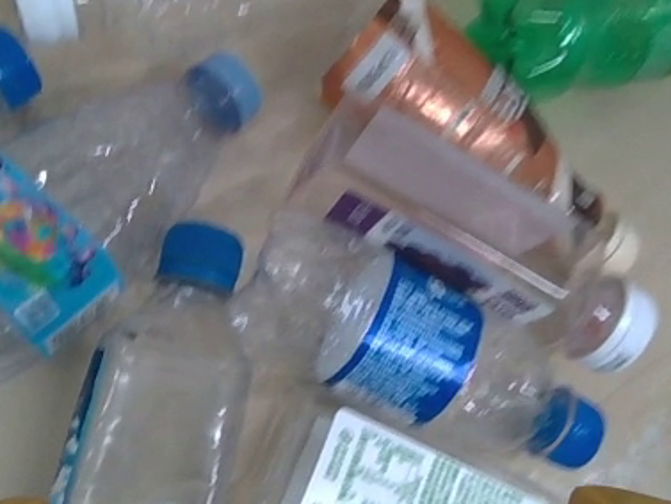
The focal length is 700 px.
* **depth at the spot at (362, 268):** 25cm
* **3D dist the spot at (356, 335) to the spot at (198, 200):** 10cm
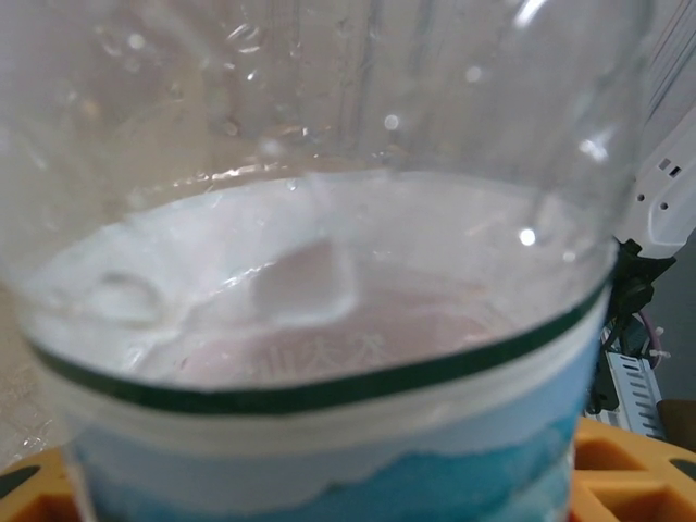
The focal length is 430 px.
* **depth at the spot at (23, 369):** 39cm
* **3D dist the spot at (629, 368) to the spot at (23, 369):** 61cm
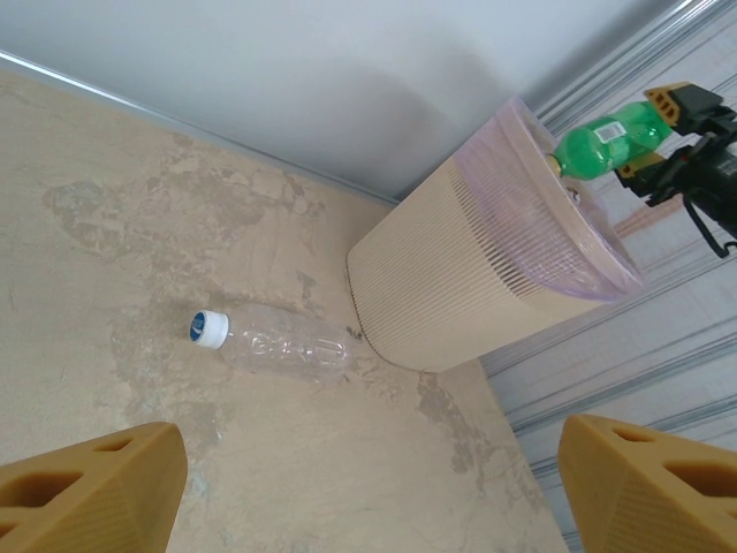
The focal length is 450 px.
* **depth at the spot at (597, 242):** 42cm
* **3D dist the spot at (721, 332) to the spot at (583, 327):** 19cm
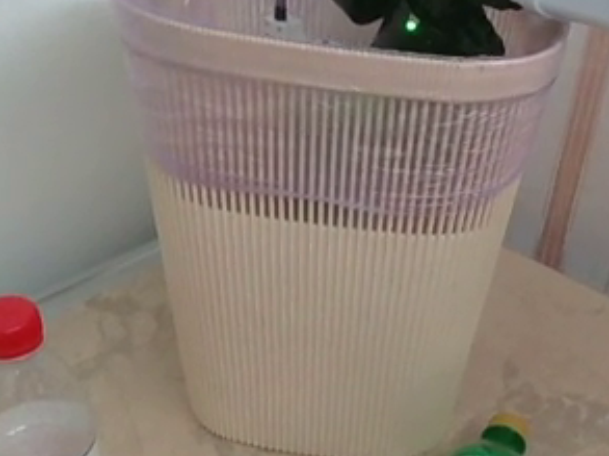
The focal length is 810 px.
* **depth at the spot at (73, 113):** 77cm
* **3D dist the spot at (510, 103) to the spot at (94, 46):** 46cm
